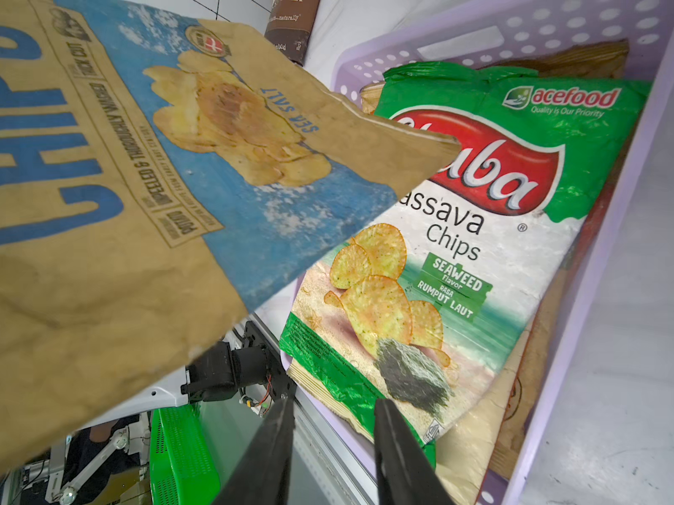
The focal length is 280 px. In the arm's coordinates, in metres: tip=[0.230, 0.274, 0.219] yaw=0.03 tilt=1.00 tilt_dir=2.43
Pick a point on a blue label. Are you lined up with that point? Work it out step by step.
Blue label: pixel (122, 144)
Where the gripper would land if lowered vertically: (498, 358)
Gap right in the picture ≈ -0.047 m
Gap up in the picture ≈ 0.086 m
Picture right, in the arm's axes = (cos(yaw), sin(yaw)) = (cos(0.03), sin(0.03)) = (1.000, 0.030)
Picture up, in the arm's axes = (-sin(yaw), cos(yaw)) = (-0.030, 1.000)
Move = gap right × picture right + gap up × picture up = -0.047 × (1.000, 0.030) + 0.086 × (-0.030, 1.000) = (-0.050, 0.085) m
Target = tip + move = (0.230, 0.274) + (-0.050, 0.085) = (0.180, 0.359) m
Length of the move = √((-0.050)² + 0.085²) = 0.099 m
Lined up (within 0.02 m)? 0.099 ≥ 0.02, so no
